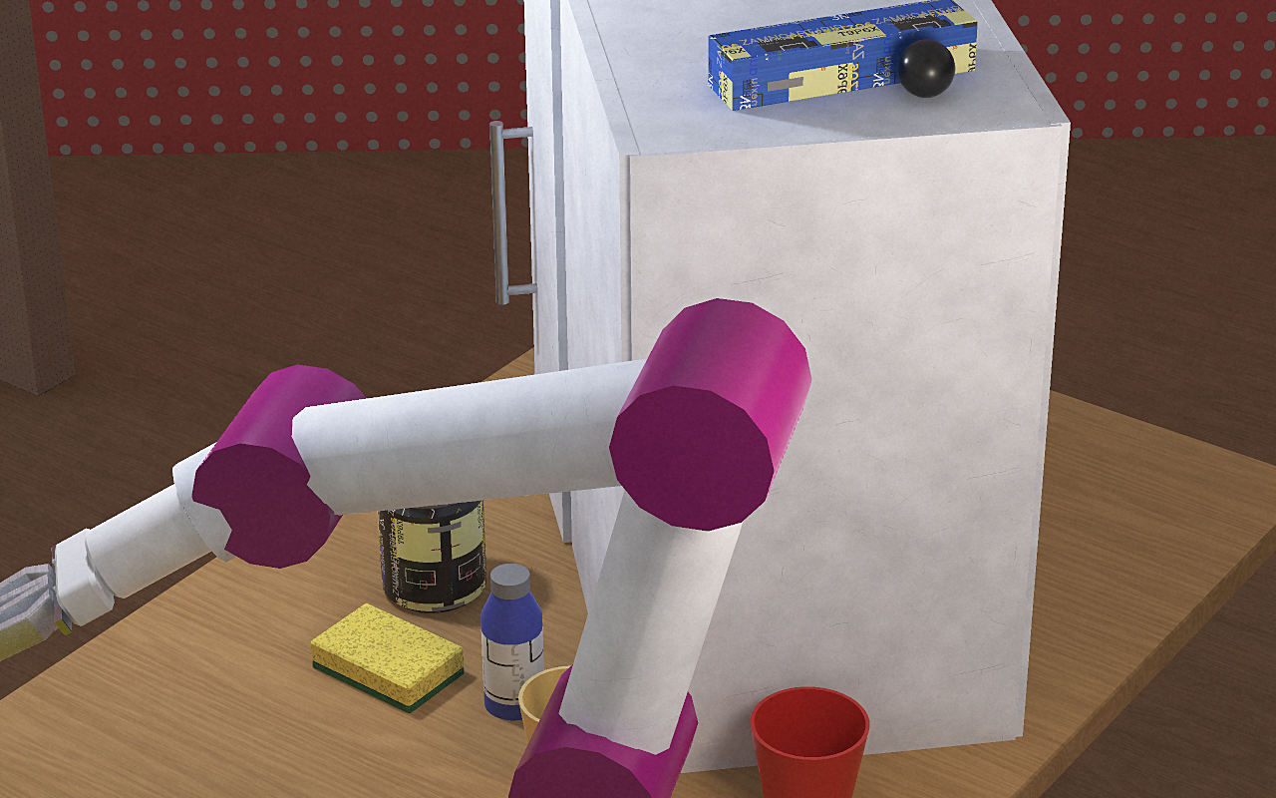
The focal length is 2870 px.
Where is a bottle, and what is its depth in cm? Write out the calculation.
Position in the image: (509, 639)
Edge pixels: (481, 643), (542, 640)
Size in the image = √((542 − 481)² + (643 − 640)²) = 61 px
Actual size ≈ 4.7 cm
Distance from the camera = focal length × actual size / size in the image = 2870 × 4.7 / 61 = 221.1 cm
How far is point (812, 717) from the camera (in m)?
2.14
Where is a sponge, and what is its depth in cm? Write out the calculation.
Position in the image: (388, 657)
Edge pixels: (328, 629), (446, 685)
Size in the image = √((446 − 328)² + (685 − 629)²) = 131 px
Actual size ≈ 10.8 cm
Distance from the camera = focal length × actual size / size in the image = 2870 × 10.8 / 131 = 236.6 cm
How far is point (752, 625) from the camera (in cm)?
211.6
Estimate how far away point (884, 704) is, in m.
2.17
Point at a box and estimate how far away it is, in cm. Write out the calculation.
Position in the image: (832, 52)
Edge pixels: (707, 75), (976, 32)
Size in the image = √((976 − 707)² + (75 − 32)²) = 272 px
Actual size ≈ 19.1 cm
Distance from the camera = focal length × actual size / size in the image = 2870 × 19.1 / 272 = 201.5 cm
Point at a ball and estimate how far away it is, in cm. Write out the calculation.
Position in the image: (926, 68)
Edge pixels: (897, 68), (954, 68)
Size in the image = 954 − 897 = 57 px
Actual size ≈ 3.9 cm
Distance from the camera = focal length × actual size / size in the image = 2870 × 3.9 / 57 = 196.4 cm
